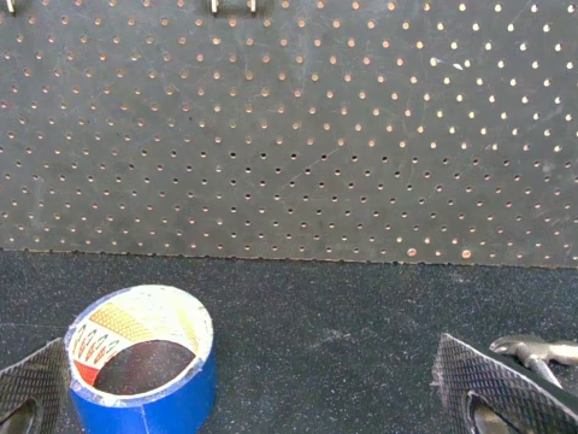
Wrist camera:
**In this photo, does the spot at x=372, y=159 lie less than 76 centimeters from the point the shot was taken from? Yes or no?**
Yes

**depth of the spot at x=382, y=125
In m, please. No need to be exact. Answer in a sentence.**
The depth of the spot at x=382, y=125 is 0.33 meters.

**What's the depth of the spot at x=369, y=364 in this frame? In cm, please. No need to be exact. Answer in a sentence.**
From the viewpoint of this photo, the spot at x=369, y=364 is 28 centimeters away.

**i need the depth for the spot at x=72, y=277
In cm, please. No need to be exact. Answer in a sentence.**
The spot at x=72, y=277 is at a depth of 34 centimeters.

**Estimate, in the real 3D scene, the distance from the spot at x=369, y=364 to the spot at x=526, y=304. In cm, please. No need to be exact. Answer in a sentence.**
Measured point to point, the spot at x=369, y=364 and the spot at x=526, y=304 are 16 centimeters apart.

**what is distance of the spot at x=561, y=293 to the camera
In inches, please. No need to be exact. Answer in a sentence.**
The spot at x=561, y=293 has a depth from the camera of 14 inches.

